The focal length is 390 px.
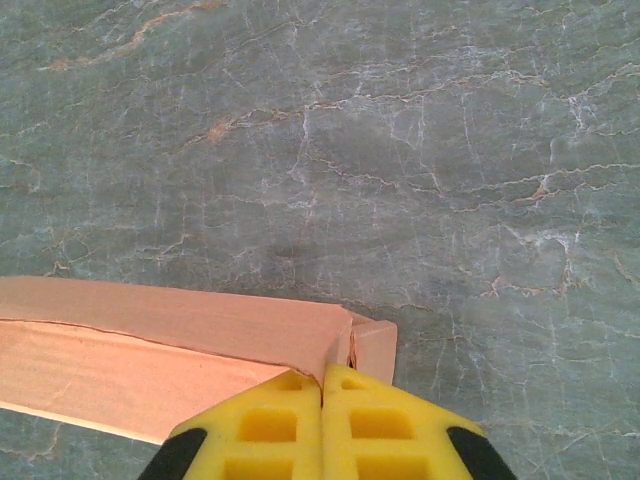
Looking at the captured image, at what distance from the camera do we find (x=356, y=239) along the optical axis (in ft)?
0.722

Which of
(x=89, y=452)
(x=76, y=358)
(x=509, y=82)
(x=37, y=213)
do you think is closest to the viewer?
(x=76, y=358)

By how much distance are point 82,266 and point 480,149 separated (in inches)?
10.59

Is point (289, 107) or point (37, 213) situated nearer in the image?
point (289, 107)

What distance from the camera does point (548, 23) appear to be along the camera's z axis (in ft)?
0.690

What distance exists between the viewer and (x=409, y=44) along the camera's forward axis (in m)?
0.231

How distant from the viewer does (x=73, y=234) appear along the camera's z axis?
0.278 metres

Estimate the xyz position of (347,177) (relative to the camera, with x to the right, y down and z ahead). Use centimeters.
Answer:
(1.4, -3.4, 22.8)

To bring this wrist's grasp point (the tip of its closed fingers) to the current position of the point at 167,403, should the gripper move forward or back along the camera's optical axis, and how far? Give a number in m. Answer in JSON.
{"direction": "forward", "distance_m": 0.018}

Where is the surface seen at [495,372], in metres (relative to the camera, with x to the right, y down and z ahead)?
(0.084, 0.066, 0.190)

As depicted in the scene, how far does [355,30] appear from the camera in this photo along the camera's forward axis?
0.242 m

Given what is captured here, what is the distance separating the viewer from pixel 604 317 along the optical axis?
181 mm

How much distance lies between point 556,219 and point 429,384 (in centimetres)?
10.4

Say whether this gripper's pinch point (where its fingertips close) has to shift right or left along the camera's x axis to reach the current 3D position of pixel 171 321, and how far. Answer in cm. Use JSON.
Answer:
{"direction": "left", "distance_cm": 4.6}

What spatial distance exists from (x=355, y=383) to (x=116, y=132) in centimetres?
27.7

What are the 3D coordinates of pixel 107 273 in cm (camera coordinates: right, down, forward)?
(-14.7, 2.5, 26.4)

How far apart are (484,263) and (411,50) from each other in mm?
131

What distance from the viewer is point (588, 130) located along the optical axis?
0.196 meters

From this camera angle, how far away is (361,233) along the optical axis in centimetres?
22.0

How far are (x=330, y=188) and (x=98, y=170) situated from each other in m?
0.176

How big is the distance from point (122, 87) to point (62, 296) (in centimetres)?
20.8

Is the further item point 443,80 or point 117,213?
point 117,213

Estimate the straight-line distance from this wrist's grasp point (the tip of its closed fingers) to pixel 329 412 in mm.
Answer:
25

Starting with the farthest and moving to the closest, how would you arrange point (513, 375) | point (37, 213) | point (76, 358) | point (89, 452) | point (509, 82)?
1. point (37, 213)
2. point (89, 452)
3. point (509, 82)
4. point (513, 375)
5. point (76, 358)

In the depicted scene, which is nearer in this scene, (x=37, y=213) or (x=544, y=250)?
(x=544, y=250)

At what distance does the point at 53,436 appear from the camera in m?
0.254

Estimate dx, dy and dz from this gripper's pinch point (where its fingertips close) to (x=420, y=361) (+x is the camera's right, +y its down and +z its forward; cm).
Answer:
(4.9, 2.9, 10.7)
